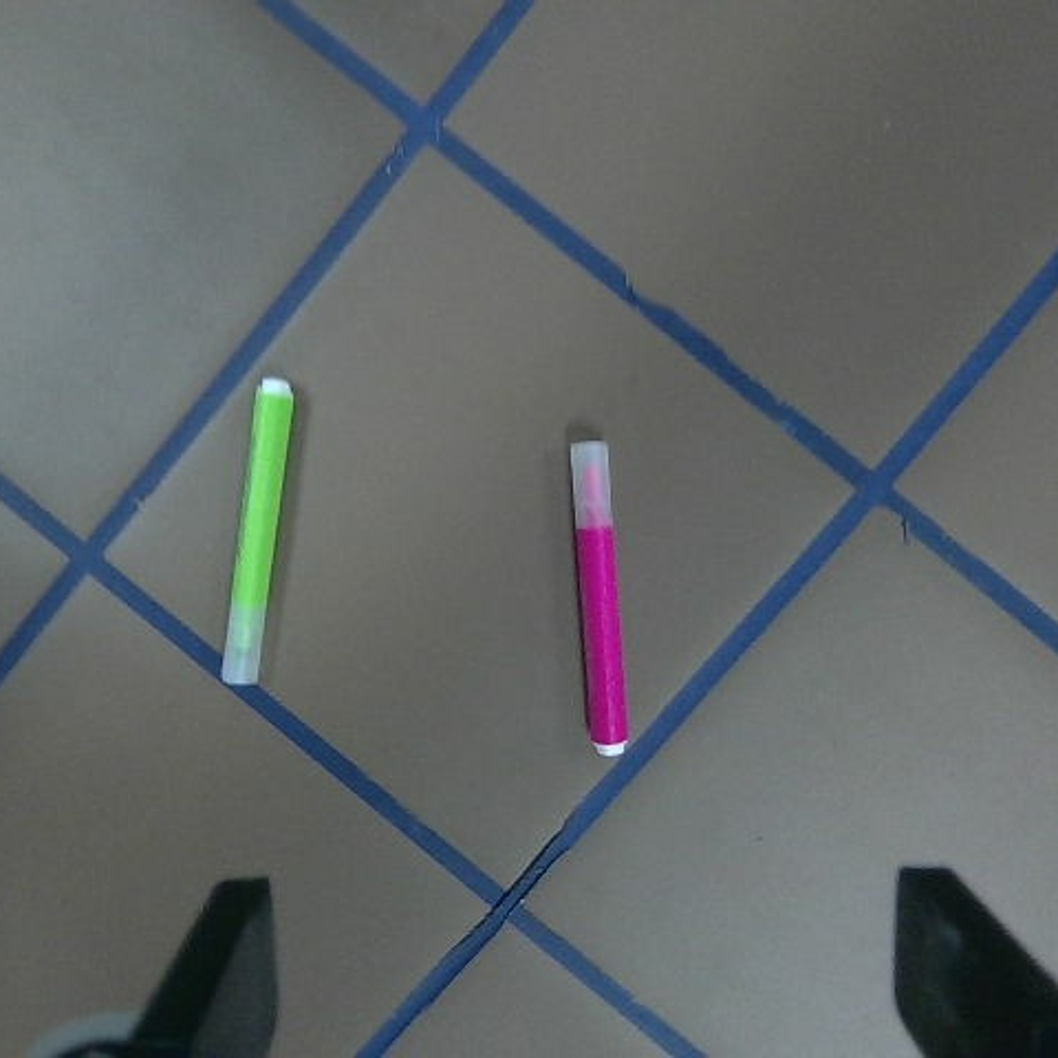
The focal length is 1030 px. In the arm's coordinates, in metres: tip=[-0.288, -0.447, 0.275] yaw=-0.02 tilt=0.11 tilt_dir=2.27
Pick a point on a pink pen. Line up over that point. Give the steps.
Pink pen: pixel (598, 585)
Going straight down, the gripper lands at: (583, 649)
Error right in the picture ≈ 0.006 m
Error up in the picture ≈ 0.027 m
Picture right, in the arm's axes = (cos(yaw), sin(yaw)) = (cos(-0.02), sin(-0.02)) = (1.000, -0.020)
Picture up, in the arm's axes = (-sin(yaw), cos(yaw)) = (0.020, 1.000)
Move = error right × picture right + error up × picture up = 0.006 × (1.000, -0.020) + 0.027 × (0.020, 1.000) = (0.007, 0.027) m
New position = tip + move = (-0.288, -0.447) + (0.007, 0.027) = (-0.281, -0.420) m
Distance to move = √(0.007² + 0.027²) = 0.028 m
Lined up to begin with (within 0.02 m)? 0.028 ≥ 0.02, so no
